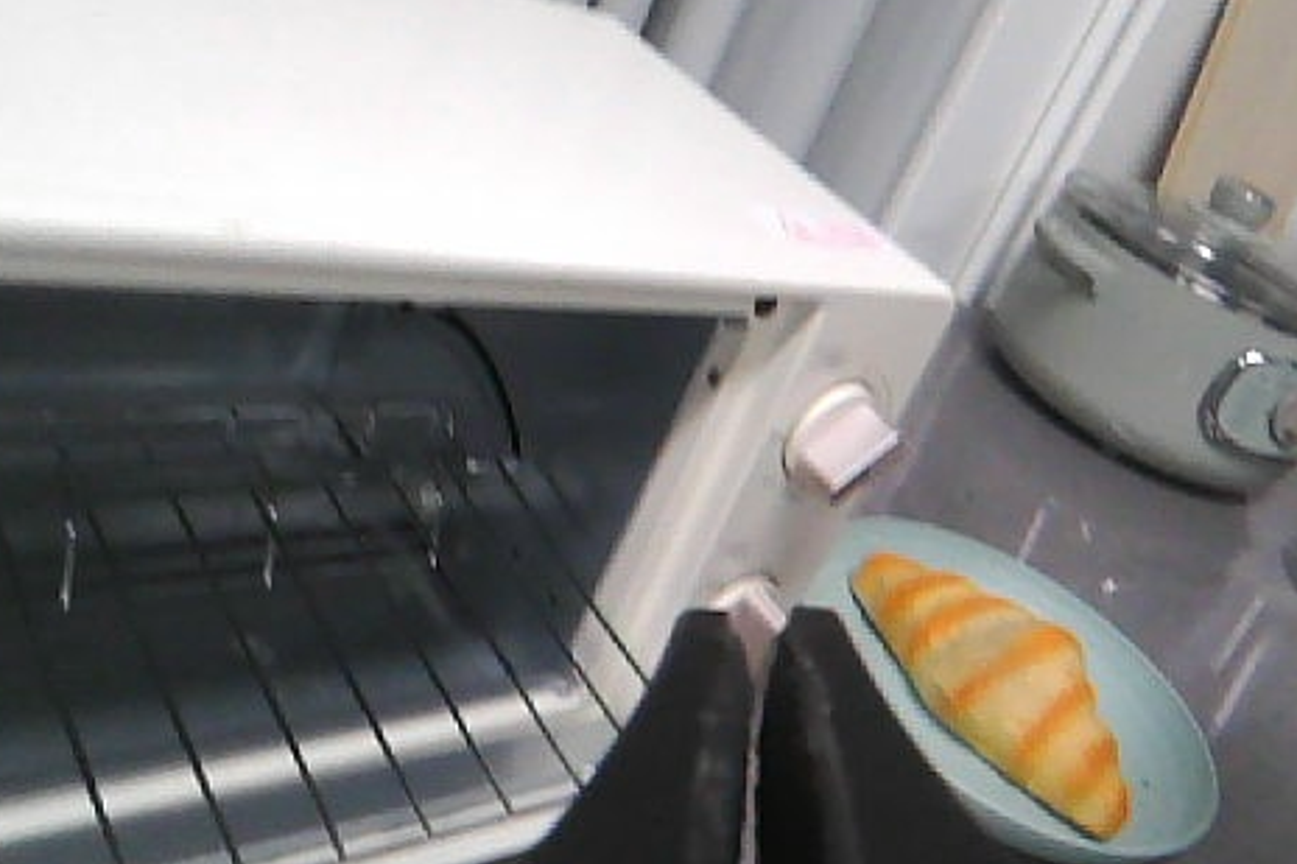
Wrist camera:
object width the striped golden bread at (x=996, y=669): 6 centimetres
